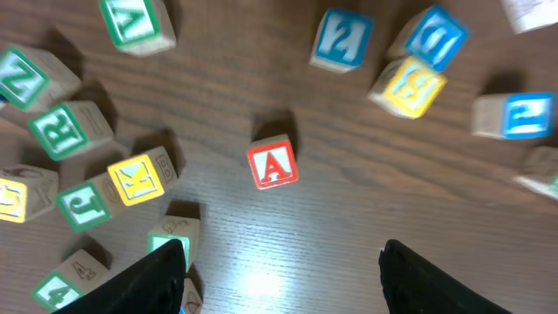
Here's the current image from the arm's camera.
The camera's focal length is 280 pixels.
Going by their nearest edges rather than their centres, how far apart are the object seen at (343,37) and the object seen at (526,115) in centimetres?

10 centimetres

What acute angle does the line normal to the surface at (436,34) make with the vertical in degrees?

1 deg

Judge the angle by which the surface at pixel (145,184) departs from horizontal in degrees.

1 deg

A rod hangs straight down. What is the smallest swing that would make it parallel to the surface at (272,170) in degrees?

89 deg

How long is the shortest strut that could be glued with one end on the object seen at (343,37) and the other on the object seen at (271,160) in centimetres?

5 centimetres

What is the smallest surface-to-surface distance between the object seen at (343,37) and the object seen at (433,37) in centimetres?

2 centimetres

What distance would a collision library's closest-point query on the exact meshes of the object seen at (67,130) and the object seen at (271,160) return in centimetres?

10 centimetres

